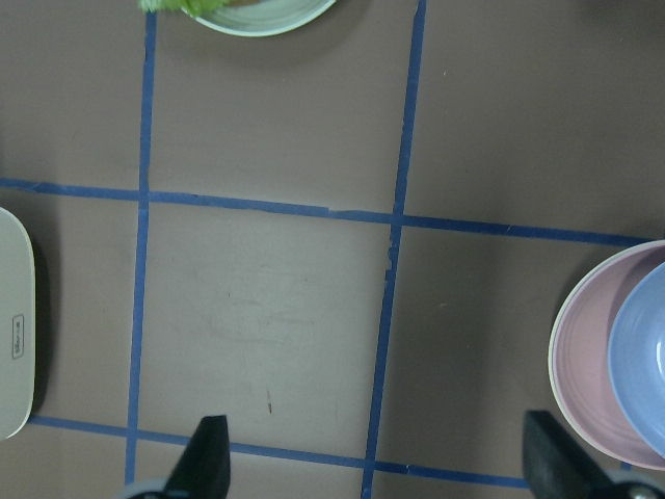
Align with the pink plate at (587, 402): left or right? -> Right.
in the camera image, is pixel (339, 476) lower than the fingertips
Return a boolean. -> True.
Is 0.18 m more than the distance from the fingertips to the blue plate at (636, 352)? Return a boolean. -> False
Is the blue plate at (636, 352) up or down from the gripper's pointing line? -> Down.
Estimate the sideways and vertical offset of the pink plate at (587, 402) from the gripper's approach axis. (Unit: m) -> Right 0.217 m; down 0.113 m.
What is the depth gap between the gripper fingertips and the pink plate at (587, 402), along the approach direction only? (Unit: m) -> 0.272 m.
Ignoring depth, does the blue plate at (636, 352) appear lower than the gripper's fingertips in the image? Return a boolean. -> False.
